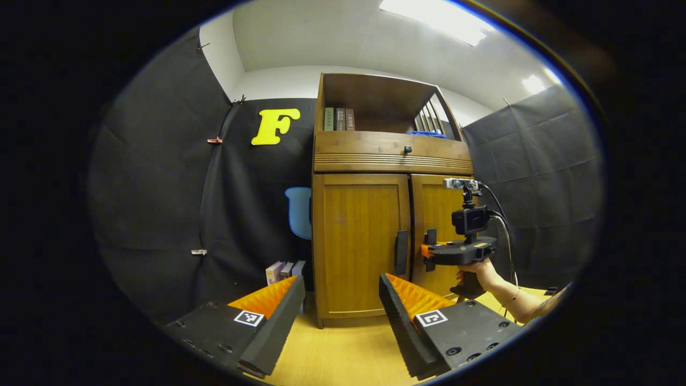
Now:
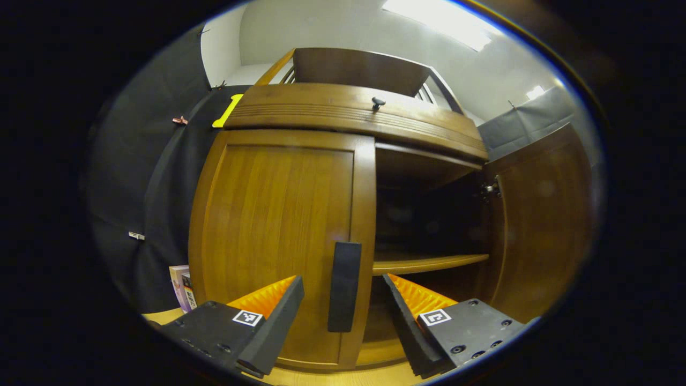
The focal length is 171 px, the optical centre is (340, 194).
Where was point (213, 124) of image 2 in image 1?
[252, 142]
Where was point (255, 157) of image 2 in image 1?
[349, 192]
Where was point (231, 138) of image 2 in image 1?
[327, 180]
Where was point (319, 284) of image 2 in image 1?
[389, 250]
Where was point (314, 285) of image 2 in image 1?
[387, 251]
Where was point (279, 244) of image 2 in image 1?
[371, 234]
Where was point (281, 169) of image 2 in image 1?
[365, 198]
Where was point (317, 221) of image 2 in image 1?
[387, 221]
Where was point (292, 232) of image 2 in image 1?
[376, 228]
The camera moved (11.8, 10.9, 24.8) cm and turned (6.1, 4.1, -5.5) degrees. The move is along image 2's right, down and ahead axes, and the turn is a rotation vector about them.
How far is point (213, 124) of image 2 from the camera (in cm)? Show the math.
Same point in image 1: (252, 142)
Lens distortion: too large to triangulate
Estimated depth ≈ 68.0 cm
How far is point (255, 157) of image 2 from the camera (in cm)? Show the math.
Same point in image 1: (349, 192)
Lens distortion: too large to triangulate
Estimated depth ≈ 23.3 cm
